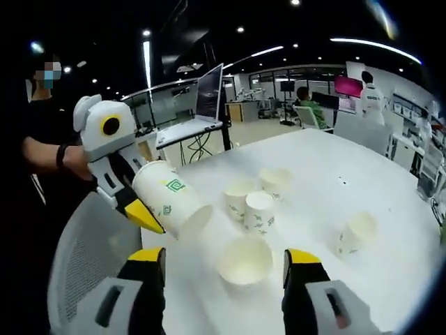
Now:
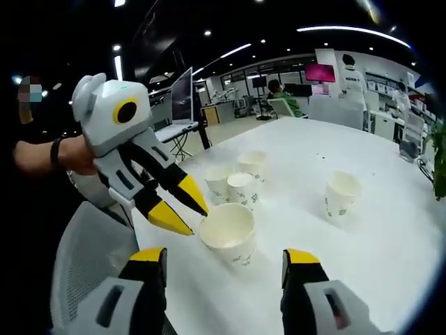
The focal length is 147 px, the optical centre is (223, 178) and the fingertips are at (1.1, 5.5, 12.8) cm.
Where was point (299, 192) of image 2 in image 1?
[315, 221]
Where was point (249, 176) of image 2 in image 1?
[270, 198]
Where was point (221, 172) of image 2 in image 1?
[241, 186]
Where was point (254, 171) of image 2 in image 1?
[274, 190]
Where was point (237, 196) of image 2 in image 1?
[254, 218]
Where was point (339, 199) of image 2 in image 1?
[353, 239]
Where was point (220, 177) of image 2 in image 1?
[239, 193]
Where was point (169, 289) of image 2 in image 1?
[168, 289]
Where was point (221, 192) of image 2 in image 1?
[238, 208]
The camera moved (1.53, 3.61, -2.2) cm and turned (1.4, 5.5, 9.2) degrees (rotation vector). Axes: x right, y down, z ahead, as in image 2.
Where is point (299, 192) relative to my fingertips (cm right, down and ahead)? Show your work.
Same point in image 1: (315, 221)
Lens distortion: too large to triangulate
Depth ≈ 32.3 cm
Right of the camera ≈ 18.5 cm
Down from the camera ≈ 3.5 cm
From the fingertips = (right, down, depth) − fingertips = (18.5, 3.5, 32.3) − (1.1, 5.5, 12.8) = (17.4, -2.0, 19.5) cm
Would closing now pinch that exact spot? no
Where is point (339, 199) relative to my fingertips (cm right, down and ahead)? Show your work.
Same point in image 1: (353, 239)
Lens distortion: too large to triangulate
Depth ≈ 19.1 cm
Right of the camera ≈ 19.7 cm
Down from the camera ≈ 3.6 cm
From the fingertips = (right, down, depth) − fingertips = (19.7, 3.6, 19.1) − (1.1, 5.5, 12.8) = (18.6, -1.9, 6.3) cm
Would closing now pinch that exact spot? no
